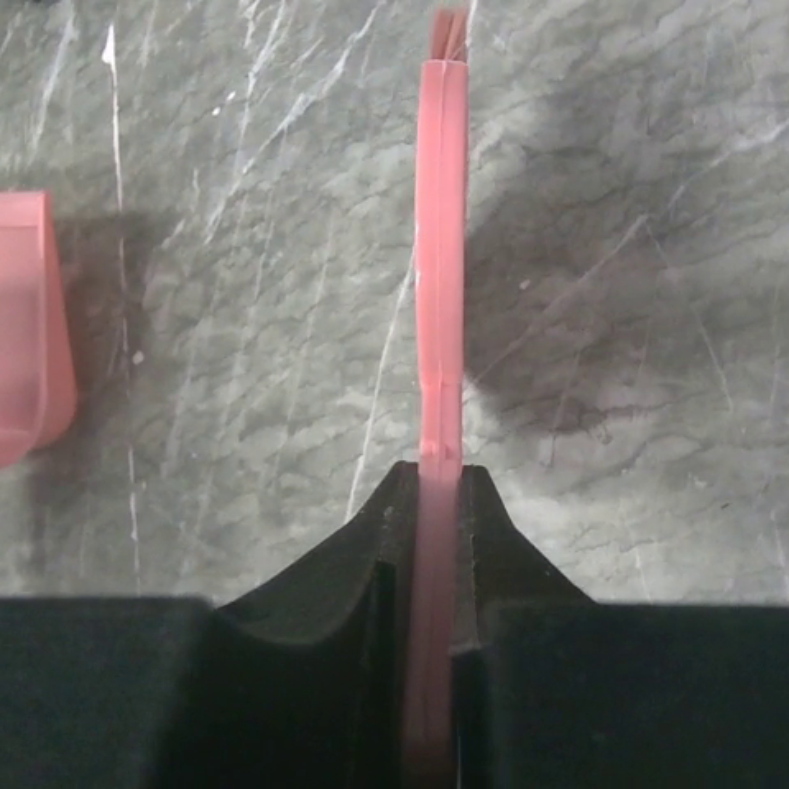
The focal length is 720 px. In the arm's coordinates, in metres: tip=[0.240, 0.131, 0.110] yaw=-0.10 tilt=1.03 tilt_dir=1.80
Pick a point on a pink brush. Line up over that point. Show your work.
Pink brush: pixel (439, 198)
Where the gripper would land: (598, 468)
Error right in the picture ≈ 0.008 m (measured in the arm's xy plane; from this camera angle, the point appears left of the landing spot)
Error up in the picture ≈ 0.055 m
Picture right, in the arm's axes = (cos(yaw), sin(yaw)) = (cos(-0.10), sin(-0.10)) = (0.995, -0.100)
Picture up, in the arm's axes = (-sin(yaw), cos(yaw)) = (0.100, 0.995)
Move = error right × picture right + error up × picture up = 0.008 × (0.995, -0.100) + 0.055 × (0.100, 0.995) = (0.013, 0.054) m
Goal = tip + move = (0.240, 0.131) + (0.013, 0.054) = (0.253, 0.185) m
Length of the move = √(0.013² + 0.054²) = 0.056 m
Lined up before moving (within 0.02 m)? 0.056 ≥ 0.02, so no
